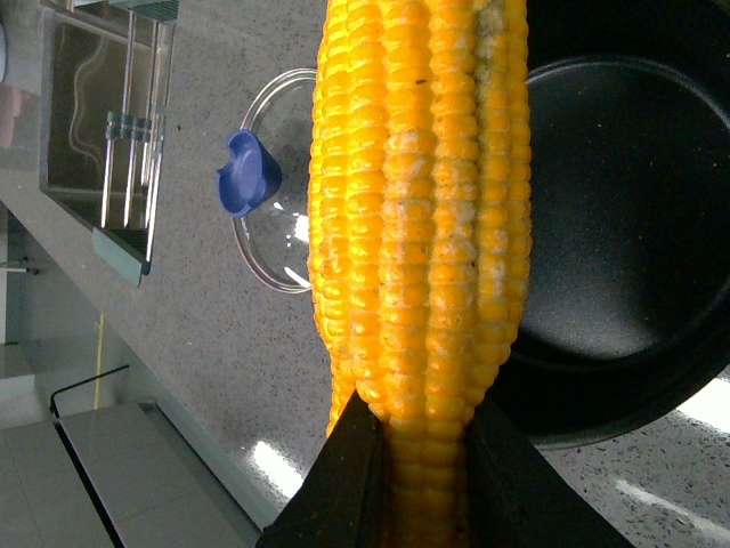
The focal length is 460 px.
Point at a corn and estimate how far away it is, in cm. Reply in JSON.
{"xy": [419, 168], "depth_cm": 7.8}
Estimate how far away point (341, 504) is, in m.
0.06
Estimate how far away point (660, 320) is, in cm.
19.1
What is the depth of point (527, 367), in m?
0.23
